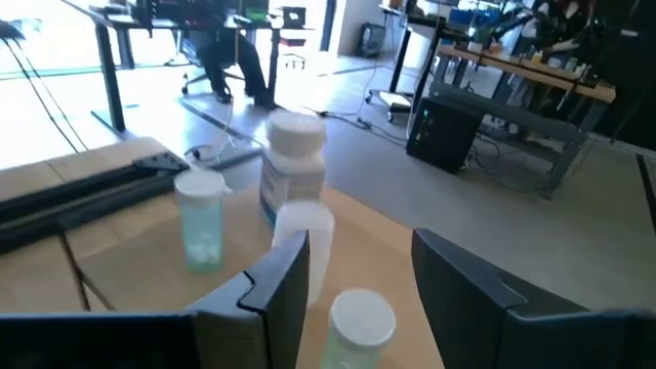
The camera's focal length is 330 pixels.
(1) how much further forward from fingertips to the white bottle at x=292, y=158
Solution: 123 mm
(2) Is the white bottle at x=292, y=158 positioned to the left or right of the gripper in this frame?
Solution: left
